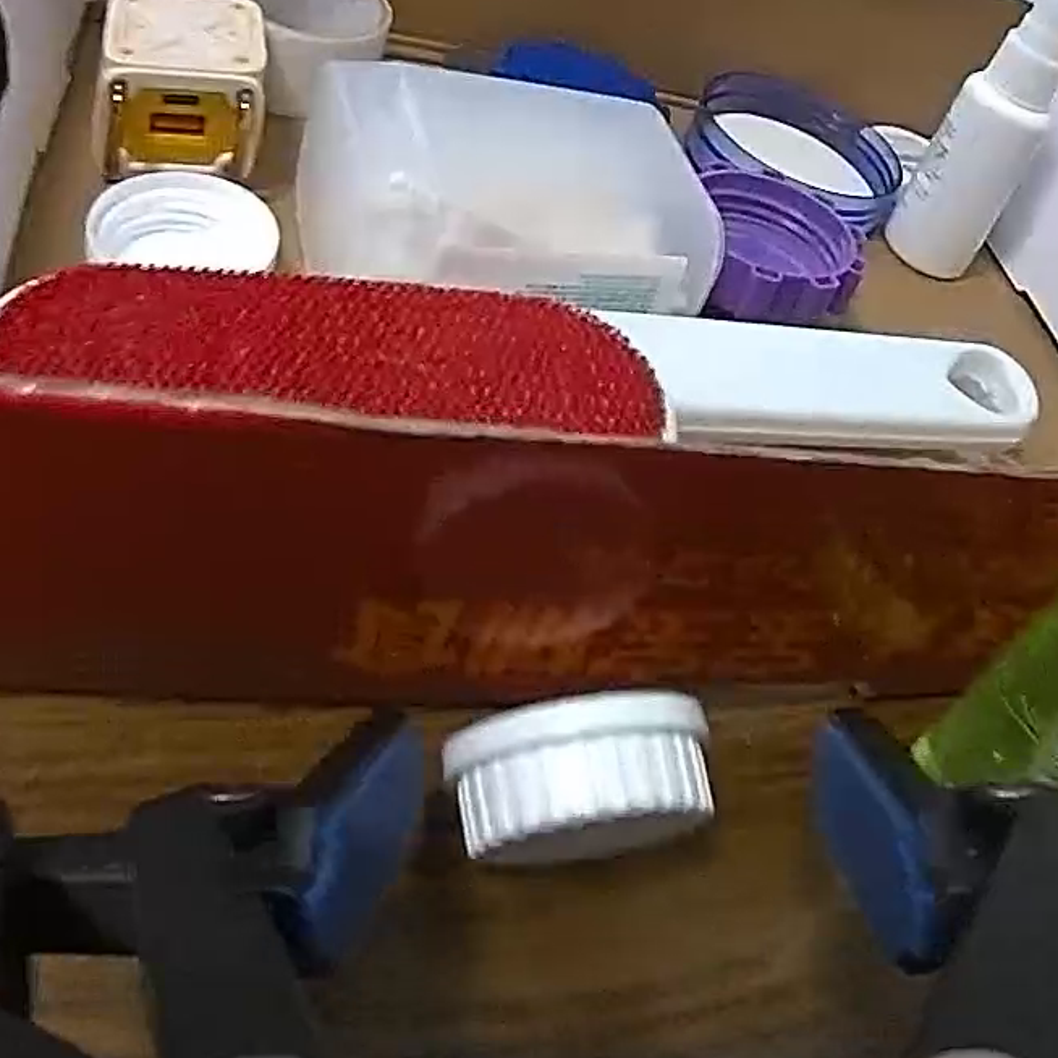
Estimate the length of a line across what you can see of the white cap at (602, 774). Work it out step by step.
Real size ≈ 3.6 cm
Edges: (455, 798), (706, 758)
Size in pixels = √((706 - 455)² + (798 - 758)²) = 254 px
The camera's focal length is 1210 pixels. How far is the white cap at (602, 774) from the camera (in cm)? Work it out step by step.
Depth = focal length × real size / size in pixels = 1210 × 3.6 / 254 = 17.1 cm
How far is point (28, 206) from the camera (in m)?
0.249
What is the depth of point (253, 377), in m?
0.196
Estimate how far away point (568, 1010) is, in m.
0.171
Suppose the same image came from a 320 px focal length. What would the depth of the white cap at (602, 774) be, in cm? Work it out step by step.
Depth = focal length × real size / size in pixels = 320 × 3.6 / 254 = 4.5 cm
